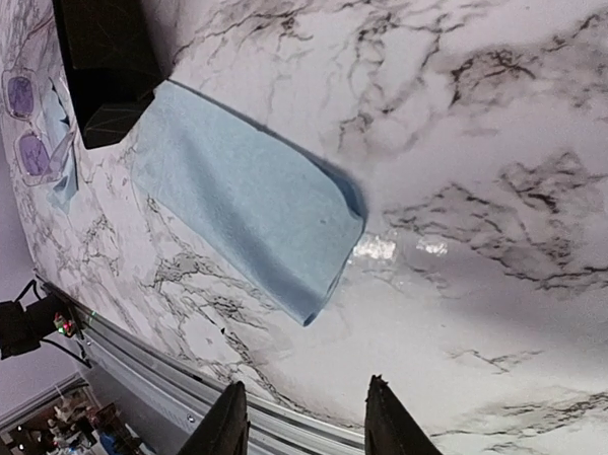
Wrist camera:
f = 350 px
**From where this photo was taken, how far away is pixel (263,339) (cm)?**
The camera is 17.9 centimeters from pixel (263,339).

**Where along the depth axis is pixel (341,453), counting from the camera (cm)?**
It's 18.3 centimeters away.

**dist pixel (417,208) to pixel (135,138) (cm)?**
~16.7 centimeters

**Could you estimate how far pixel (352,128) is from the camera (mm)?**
About 112 millimeters from the camera.

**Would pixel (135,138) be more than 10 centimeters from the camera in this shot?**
yes

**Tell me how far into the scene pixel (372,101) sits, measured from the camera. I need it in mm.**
105 millimeters.

